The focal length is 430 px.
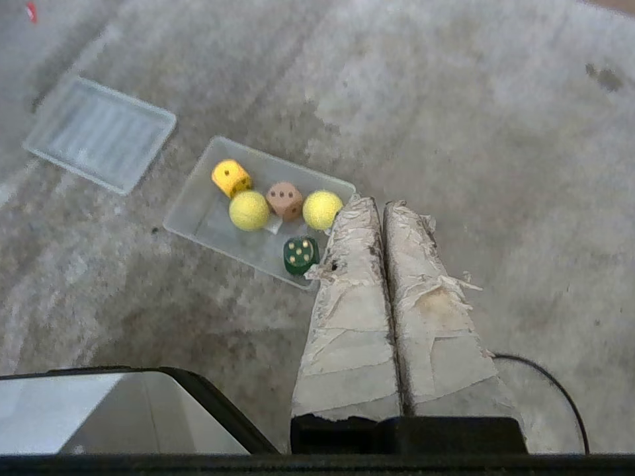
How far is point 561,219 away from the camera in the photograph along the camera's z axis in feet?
2.188

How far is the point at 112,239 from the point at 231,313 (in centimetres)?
26.8

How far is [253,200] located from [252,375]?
0.903 feet

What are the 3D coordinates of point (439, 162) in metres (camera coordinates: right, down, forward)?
(0.213, -0.132, 0.732)

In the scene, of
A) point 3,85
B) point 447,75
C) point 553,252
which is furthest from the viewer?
point 3,85

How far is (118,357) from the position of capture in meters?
0.707

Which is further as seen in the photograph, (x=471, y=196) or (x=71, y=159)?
(x=71, y=159)

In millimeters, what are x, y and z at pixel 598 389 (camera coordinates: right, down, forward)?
(404, 217, 582)

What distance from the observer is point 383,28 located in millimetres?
846

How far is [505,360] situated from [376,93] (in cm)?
51.8

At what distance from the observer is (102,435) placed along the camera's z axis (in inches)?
16.67

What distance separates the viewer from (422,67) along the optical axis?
2.629ft

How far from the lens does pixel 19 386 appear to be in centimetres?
45.1

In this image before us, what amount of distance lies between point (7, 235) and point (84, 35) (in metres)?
0.466

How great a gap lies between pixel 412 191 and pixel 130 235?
0.504 m

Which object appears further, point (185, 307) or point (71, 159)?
point (71, 159)

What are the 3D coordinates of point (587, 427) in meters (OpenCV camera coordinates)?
(0.379, 0.266, 0.570)

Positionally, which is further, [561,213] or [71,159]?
[71,159]

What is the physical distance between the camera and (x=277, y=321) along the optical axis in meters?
0.686

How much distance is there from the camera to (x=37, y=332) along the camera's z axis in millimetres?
746

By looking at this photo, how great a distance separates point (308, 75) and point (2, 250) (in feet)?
2.153

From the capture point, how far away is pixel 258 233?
740mm

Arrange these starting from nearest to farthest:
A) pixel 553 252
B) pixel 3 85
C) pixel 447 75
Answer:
pixel 553 252, pixel 447 75, pixel 3 85
